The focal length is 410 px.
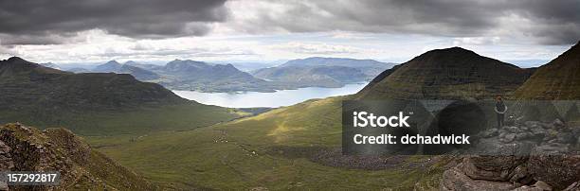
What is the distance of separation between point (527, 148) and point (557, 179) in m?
7.95

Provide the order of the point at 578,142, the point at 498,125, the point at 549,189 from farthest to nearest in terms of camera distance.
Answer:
the point at 498,125
the point at 578,142
the point at 549,189

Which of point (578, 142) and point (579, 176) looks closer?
point (579, 176)

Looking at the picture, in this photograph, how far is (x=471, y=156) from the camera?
70.2 m

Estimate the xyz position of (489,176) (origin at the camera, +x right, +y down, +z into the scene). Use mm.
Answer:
(31998, 12997, 65938)

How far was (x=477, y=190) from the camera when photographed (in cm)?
6519

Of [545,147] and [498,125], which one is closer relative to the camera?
[545,147]

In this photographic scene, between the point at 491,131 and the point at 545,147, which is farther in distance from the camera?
the point at 491,131

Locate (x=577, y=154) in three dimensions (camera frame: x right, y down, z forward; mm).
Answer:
(43052, 8866, 61531)

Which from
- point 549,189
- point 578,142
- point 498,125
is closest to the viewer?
point 549,189

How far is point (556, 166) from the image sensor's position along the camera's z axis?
191 feet

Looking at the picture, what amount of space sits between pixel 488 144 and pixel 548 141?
8.81 meters

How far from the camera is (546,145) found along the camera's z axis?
213 ft

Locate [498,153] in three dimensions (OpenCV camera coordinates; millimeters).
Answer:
(33556, 9402, 66312)

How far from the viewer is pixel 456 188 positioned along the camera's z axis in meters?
70.0

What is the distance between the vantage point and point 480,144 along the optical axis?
7325 cm

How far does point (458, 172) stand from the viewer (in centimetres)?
7250

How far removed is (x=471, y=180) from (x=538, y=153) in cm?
1126

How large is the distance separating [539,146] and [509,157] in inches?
196

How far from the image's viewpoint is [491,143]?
2803 inches

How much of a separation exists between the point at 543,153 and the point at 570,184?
7.15 meters

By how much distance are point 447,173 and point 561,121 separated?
22.5m

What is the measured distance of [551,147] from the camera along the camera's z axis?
211 feet
